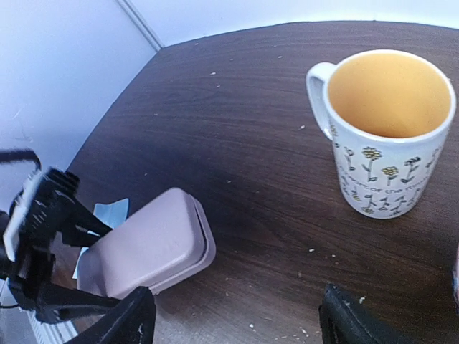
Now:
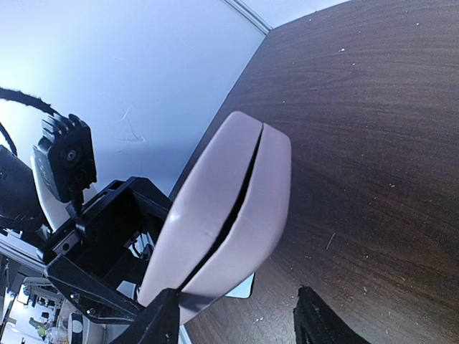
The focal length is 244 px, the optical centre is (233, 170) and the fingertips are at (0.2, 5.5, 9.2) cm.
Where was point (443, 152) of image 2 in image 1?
[272, 156]
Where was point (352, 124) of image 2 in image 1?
[205, 134]
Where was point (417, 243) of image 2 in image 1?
[246, 224]
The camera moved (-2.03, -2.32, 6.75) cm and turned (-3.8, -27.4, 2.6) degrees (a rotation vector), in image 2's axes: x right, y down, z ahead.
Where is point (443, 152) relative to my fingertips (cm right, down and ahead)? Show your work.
Match in image 1: (272, 156)
Lens distortion: too large to triangulate
Estimated depth: about 16.4 cm
Right of the camera: about 19.2 cm
Down from the camera: about -1.7 cm
From the fingertips = (right, down, depth) - fingertips = (19.2, -1.7, 16.4) - (0.2, 5.5, 9.2) = (19.0, -7.2, 7.2) cm
Is that point where the fingertips would close? no
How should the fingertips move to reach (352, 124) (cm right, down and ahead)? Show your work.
Match in image 1: (205, 134)
Lens distortion: too large to triangulate
Estimated depth: about 27.1 cm
Right of the camera: about 14.7 cm
Down from the camera: about -5.7 cm
From the fingertips = (right, down, depth) - fingertips = (14.7, -5.7, 27.1) - (0.2, 5.5, 9.2) = (14.5, -11.2, 17.9) cm
Is that point where the fingertips would close? no
